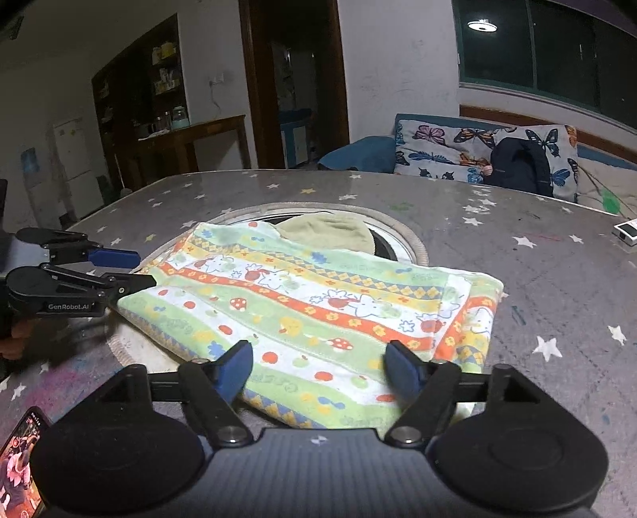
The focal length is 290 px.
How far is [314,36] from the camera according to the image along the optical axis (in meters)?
3.115

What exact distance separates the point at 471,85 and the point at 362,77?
0.869 metres

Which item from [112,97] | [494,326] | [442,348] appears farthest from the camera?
[112,97]

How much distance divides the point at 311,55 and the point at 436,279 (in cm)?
438.4

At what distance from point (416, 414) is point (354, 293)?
140 millimetres

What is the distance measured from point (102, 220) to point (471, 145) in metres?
1.696

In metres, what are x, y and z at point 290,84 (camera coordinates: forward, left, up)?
(3.493, 0.397, 2.647)

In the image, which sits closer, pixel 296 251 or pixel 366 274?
pixel 366 274

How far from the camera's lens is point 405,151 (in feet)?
5.142

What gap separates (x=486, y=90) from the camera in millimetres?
1638

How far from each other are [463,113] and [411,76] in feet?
1.371

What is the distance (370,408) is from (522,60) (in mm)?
2823

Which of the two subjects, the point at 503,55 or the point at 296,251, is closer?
the point at 296,251

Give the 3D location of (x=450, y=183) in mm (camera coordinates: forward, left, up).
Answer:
(450, -223, 154)

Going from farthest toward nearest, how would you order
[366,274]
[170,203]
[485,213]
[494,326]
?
[170,203]
[485,213]
[366,274]
[494,326]

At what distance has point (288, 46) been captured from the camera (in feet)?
10.505

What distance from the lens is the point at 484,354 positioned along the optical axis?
147 mm

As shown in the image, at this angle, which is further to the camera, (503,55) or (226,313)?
(503,55)

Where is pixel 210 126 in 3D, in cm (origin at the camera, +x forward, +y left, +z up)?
(194.7, 82.5, 112.8)

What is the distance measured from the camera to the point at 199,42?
6.450ft

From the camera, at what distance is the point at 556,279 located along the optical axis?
21.0 centimetres

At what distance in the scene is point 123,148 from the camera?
3322mm

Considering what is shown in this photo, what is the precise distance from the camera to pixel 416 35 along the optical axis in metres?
1.354
